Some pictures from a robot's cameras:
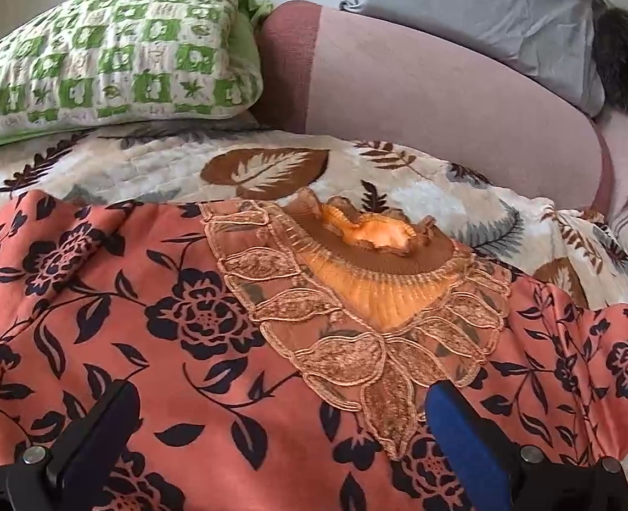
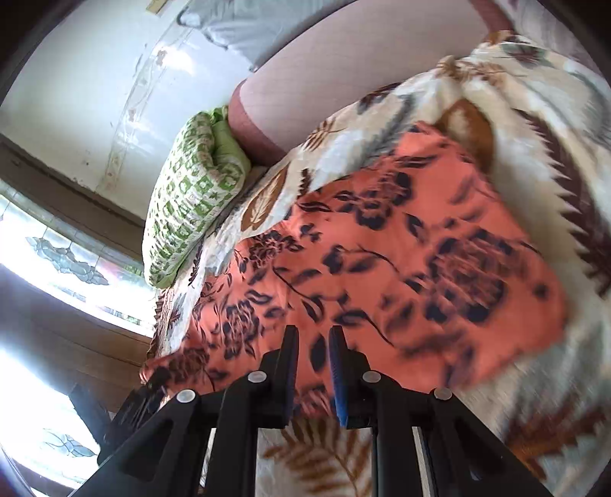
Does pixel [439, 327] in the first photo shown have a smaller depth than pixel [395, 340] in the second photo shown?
Nope.
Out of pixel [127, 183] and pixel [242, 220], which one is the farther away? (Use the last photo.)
pixel [127, 183]
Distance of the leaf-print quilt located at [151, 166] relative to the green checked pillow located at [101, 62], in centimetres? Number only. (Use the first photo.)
15.7
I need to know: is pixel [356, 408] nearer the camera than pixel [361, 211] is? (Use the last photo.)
Yep.
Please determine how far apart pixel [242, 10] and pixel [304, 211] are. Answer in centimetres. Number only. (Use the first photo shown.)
51.4
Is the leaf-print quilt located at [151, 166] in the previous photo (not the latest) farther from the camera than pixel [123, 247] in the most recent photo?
Nope.
